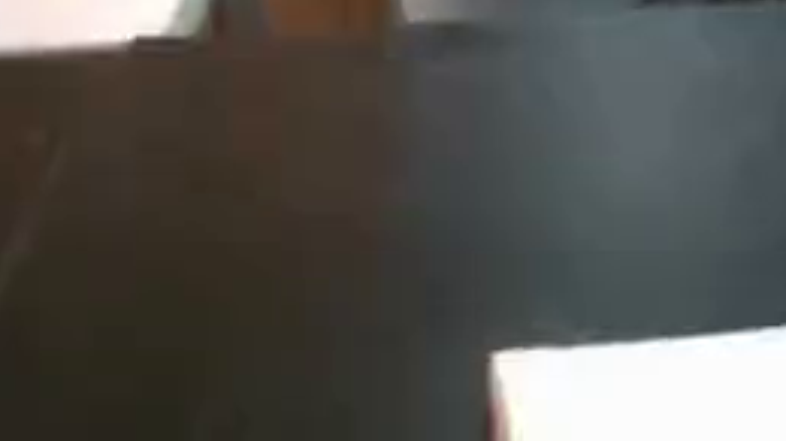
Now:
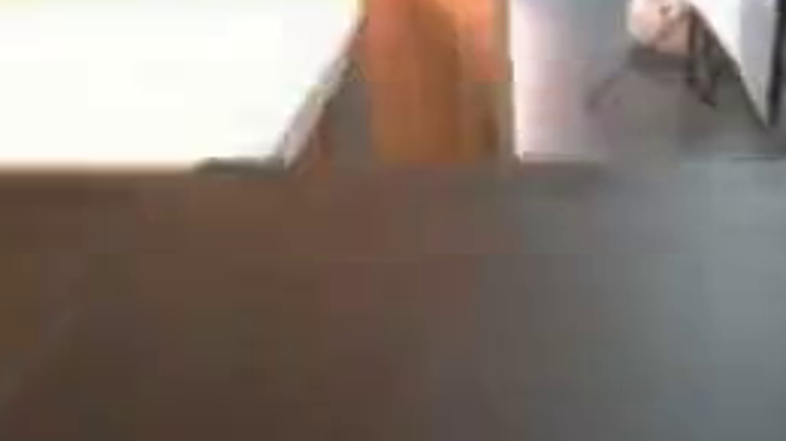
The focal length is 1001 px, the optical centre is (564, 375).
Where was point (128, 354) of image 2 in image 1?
[114, 205]
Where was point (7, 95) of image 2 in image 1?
out of view
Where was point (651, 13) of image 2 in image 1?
out of view
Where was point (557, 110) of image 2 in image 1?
out of view
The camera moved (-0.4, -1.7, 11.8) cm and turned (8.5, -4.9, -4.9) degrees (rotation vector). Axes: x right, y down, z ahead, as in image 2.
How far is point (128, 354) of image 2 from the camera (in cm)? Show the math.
Same point in image 1: (114, 205)
Lens distortion: small
Without the rotation = (114, 205) rotated by (-8.5, 4.9, 4.9) degrees = (229, 326)
Disparity in x = 229 - 128 = 101 px
Pixels from centre = 229 - 564 = -335 px
Depth = (focal length × move right - pixels from centre × move ahead) / disparity = (1001 × (-0.4) - (-335) × 11.8) / 101 = (-400.4 - (-3953)) / 101 = 3552.6 / 101 = 35.2 cm
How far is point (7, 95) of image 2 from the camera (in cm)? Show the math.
Same point in image 1: out of view, so can't triangulate
Depth ≈ 64.3 cm
